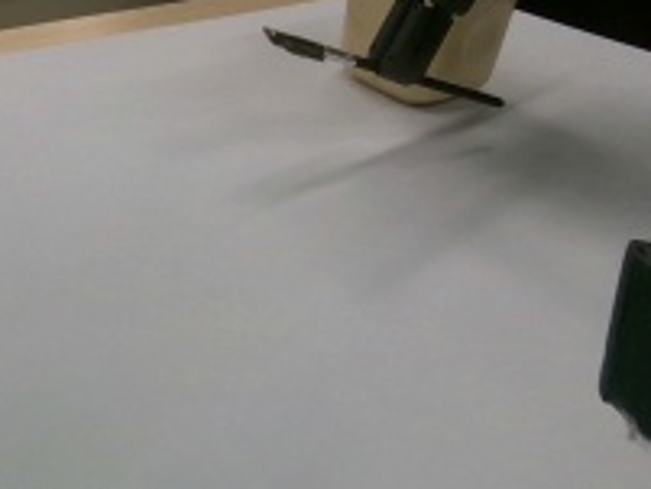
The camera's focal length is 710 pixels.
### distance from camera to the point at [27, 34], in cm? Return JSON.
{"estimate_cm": 52.2}

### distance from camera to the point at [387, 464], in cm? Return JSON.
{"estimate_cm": 22.3}

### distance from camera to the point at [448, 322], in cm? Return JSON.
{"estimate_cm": 28.6}

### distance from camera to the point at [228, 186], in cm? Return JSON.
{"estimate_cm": 34.1}

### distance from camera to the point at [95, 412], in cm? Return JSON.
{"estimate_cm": 21.4}

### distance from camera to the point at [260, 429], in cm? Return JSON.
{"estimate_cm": 22.4}

